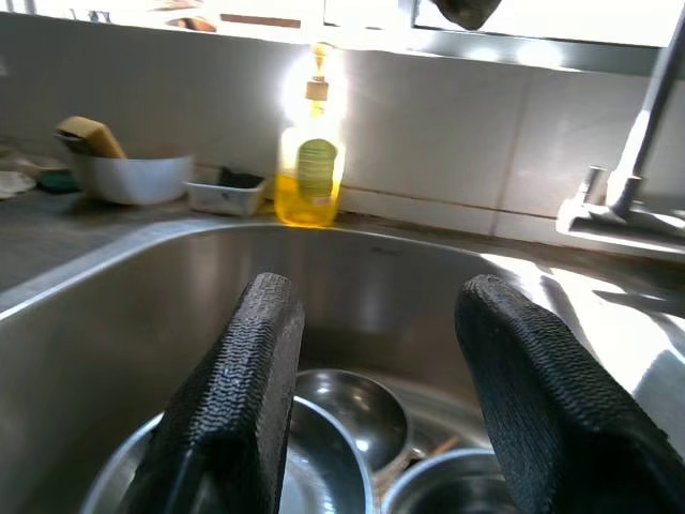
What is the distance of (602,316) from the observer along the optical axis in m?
0.377

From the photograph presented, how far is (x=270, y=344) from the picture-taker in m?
0.069

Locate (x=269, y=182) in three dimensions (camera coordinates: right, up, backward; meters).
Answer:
(-0.090, 0.086, -0.539)

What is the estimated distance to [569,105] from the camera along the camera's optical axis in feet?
1.492

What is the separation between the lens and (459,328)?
0.103m

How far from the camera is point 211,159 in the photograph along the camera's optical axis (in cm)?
55.4

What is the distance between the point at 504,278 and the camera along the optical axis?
0.447 meters

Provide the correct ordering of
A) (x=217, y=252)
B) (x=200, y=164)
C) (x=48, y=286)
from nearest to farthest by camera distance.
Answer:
1. (x=48, y=286)
2. (x=217, y=252)
3. (x=200, y=164)

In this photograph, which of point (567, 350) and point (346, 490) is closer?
point (567, 350)

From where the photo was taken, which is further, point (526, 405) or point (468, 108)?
point (468, 108)

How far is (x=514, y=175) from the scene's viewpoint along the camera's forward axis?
48.8 cm

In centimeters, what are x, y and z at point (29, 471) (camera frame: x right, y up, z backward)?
(-20.2, -14.2, -28.2)

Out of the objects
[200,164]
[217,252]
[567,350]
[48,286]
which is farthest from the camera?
[200,164]

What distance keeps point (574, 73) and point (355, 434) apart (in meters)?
0.427

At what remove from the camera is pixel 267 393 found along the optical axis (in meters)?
0.063

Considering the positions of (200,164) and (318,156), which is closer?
(318,156)

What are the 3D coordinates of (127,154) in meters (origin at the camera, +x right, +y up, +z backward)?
(-0.283, 0.129, -0.574)

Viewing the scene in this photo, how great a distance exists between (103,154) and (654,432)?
50.1 cm

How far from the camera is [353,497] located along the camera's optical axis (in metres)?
0.320

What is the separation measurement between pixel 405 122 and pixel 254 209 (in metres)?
0.197

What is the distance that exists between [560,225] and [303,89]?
286 mm

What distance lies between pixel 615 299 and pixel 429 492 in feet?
0.770

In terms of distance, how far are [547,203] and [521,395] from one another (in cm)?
47.5
